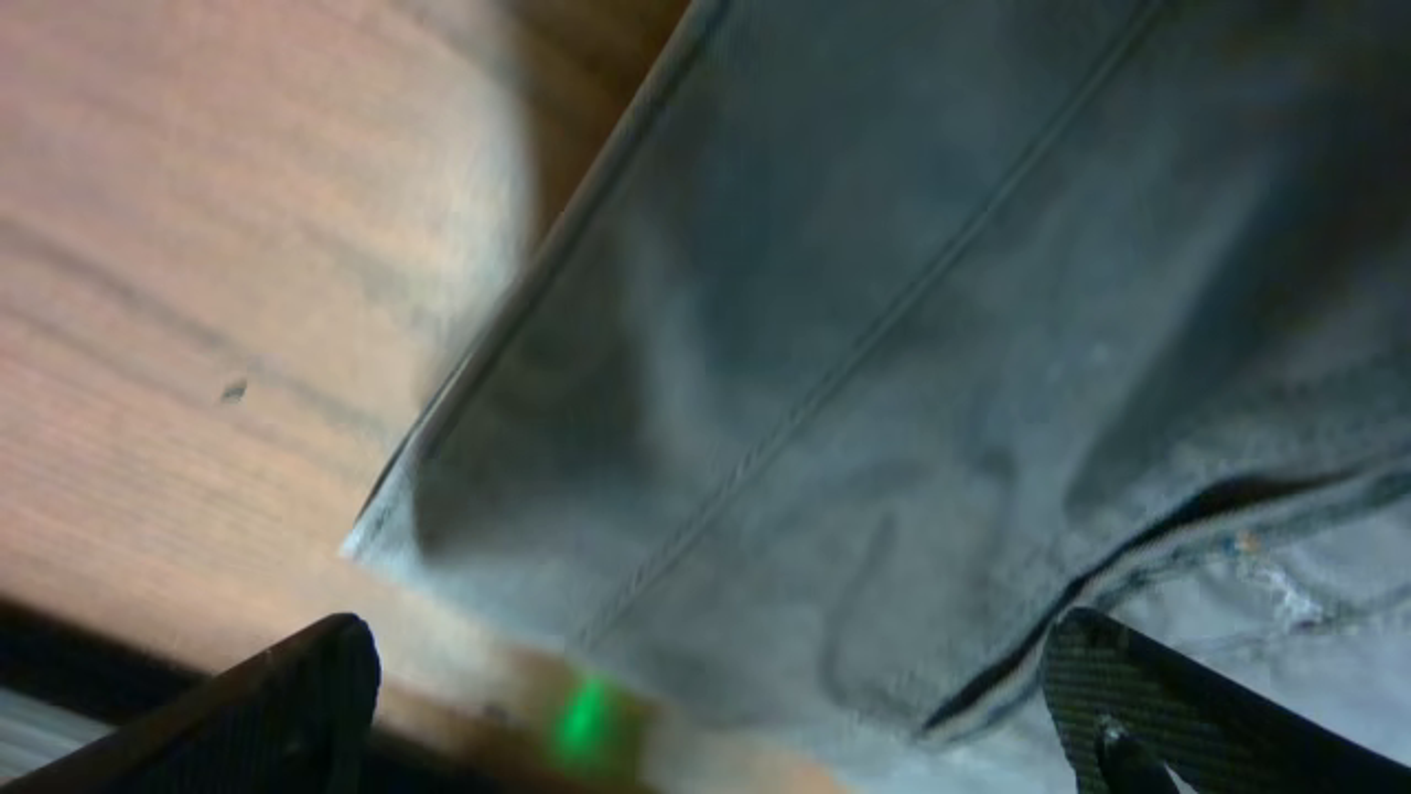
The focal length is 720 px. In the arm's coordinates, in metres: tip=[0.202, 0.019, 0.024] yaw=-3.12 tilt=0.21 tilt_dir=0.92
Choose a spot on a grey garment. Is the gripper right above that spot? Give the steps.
Grey garment: at (957, 323)
Spot straight below the gripper: (720, 554)
Error right in the picture ≈ 0.029 m
Error up in the picture ≈ 0.037 m
Picture right, in the arm's axes = (cos(yaw), sin(yaw)) = (cos(-3.12), sin(-3.12)) = (-1.000, -0.022)
Picture up, in the arm's axes = (-sin(yaw), cos(yaw)) = (0.022, -1.000)
Move = error right × picture right + error up × picture up = 0.029 × (-1.000, -0.022) + 0.037 × (0.022, -1.000) = (-0.028, -0.038) m
Goal = tip + move = (0.202, 0.019) + (-0.028, -0.038) = (0.174, -0.019) m
Length of the move = √((-0.028)² + (-0.038)²) = 0.047 m
Lined up (within 0.02 m)? 0.047 ≥ 0.02, so no
